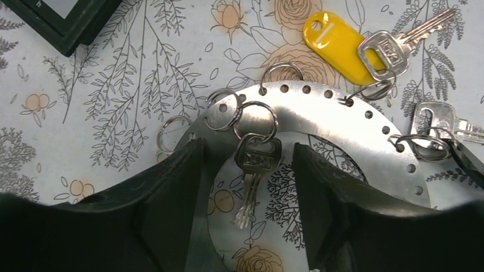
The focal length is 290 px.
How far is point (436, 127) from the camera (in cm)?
14.5
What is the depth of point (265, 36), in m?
0.159
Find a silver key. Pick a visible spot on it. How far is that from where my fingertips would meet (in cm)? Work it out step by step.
Where the fingertips would meet: at (250, 151), depth ≈ 14.9 cm
Silver key: at (393, 47), depth ≈ 14.7 cm
Forward = object depth - fingertip depth = 14.7 - 14.9 = -0.2 cm
Right of the fingertips ≈ 7.4 cm
Down from the fingertips ≈ -5.4 cm
Distance = √(forward² + right² + down²) = √((-0.2)² + 7.4² + (-5.4)²) = 9.2 cm
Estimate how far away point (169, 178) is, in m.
0.095
